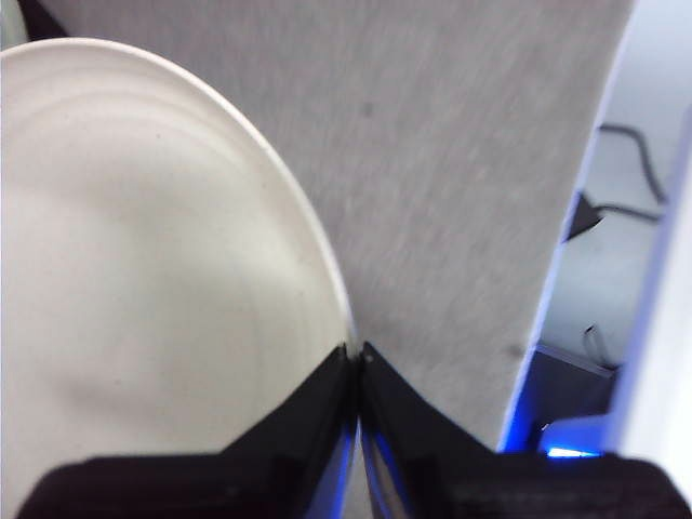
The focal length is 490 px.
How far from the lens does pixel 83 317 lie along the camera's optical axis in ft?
0.583

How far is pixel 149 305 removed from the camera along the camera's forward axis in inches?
6.80

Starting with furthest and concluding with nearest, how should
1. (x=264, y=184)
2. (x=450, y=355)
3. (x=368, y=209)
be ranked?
(x=368, y=209), (x=450, y=355), (x=264, y=184)

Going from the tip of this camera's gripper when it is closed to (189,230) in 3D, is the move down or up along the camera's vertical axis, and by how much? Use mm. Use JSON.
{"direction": "up", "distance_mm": 37}

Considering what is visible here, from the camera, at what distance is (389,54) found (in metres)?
0.320

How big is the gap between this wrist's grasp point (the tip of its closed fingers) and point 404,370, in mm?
136

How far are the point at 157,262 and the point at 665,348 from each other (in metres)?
0.246

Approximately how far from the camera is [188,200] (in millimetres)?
165

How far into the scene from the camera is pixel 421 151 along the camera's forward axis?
11.74 inches

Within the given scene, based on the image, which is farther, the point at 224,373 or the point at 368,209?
the point at 368,209

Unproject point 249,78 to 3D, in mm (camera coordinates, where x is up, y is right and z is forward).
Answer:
(119, -68, 321)

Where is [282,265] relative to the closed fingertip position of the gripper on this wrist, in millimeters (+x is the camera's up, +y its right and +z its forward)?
(25, -23, 26)

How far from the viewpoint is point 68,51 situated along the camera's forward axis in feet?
0.513

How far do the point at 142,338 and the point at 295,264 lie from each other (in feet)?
0.212

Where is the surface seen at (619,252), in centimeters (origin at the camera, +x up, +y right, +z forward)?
(1.5, 50.2, 93.7)

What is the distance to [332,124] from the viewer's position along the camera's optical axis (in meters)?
0.307

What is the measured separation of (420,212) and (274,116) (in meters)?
0.112

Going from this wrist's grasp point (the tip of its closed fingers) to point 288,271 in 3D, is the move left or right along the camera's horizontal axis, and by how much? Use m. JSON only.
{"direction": "left", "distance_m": 0.021}

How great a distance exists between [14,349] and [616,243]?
3.234ft

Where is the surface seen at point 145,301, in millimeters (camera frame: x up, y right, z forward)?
(-14, -73, 173)

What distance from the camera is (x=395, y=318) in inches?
10.63

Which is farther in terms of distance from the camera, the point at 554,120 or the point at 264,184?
the point at 554,120

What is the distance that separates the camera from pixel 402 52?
31.9 cm

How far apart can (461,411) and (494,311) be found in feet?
0.184

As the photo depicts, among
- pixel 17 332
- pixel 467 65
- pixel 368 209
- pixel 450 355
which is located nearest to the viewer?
pixel 17 332

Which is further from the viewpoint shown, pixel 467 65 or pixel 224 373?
pixel 467 65
